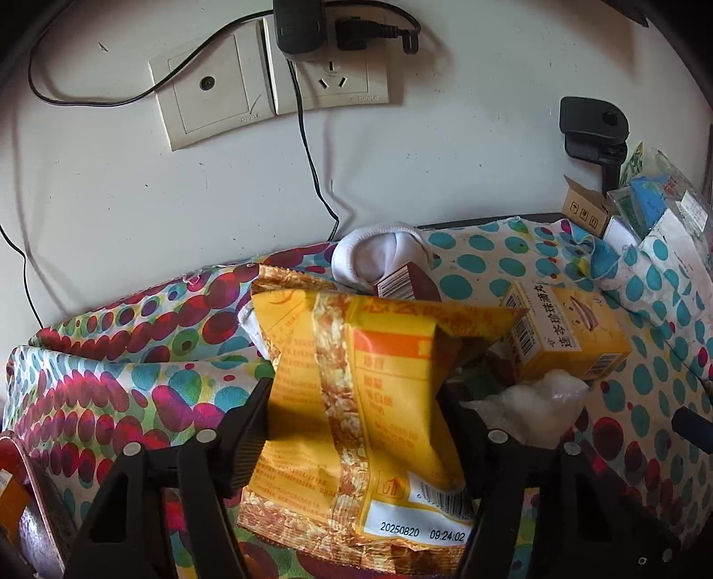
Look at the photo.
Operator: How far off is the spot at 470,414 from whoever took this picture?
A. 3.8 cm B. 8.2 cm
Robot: B. 8.2 cm
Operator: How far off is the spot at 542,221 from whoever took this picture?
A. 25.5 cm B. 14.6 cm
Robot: A. 25.5 cm
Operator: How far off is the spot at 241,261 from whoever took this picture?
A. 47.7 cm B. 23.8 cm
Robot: B. 23.8 cm
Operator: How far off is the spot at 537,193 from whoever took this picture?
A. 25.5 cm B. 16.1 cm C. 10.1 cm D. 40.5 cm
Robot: A. 25.5 cm
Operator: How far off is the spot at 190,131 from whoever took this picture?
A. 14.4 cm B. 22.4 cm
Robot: A. 14.4 cm
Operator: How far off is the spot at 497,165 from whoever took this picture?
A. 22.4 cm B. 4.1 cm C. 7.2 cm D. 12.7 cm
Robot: A. 22.4 cm
